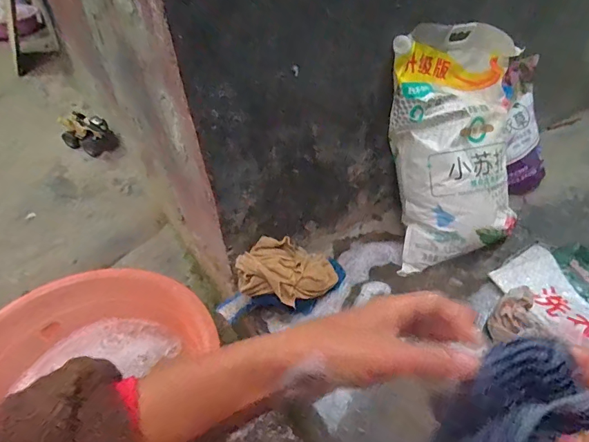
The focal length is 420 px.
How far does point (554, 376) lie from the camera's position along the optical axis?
22.0 centimetres

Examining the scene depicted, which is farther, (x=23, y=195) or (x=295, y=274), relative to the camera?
(x=23, y=195)

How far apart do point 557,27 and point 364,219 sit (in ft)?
2.582

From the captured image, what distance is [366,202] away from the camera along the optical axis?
0.939 metres

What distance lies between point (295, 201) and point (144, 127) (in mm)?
450

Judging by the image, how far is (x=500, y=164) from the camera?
0.823 meters

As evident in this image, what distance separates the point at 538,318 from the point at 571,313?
0.074m

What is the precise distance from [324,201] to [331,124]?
169 mm

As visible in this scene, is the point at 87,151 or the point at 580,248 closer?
the point at 580,248

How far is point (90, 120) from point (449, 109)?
121.1cm

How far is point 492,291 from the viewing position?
0.792 meters

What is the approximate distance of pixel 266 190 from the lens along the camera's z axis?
0.756 meters

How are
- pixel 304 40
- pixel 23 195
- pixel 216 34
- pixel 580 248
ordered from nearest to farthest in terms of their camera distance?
1. pixel 216 34
2. pixel 304 40
3. pixel 580 248
4. pixel 23 195

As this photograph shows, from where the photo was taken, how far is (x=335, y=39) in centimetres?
67.4

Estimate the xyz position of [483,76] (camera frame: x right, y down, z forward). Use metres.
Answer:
(0.404, -0.310, 0.859)

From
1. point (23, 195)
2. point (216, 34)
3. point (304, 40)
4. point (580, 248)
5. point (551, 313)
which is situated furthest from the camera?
point (23, 195)

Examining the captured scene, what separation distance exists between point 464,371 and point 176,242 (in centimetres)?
103.5

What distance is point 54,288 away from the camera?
863 millimetres

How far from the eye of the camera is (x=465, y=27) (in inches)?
30.97

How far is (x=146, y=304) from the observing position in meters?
0.963

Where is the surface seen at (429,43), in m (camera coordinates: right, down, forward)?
(0.252, -0.329, 0.753)

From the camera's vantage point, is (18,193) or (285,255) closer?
(285,255)

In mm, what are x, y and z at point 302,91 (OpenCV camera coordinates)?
(15, -214, 688)
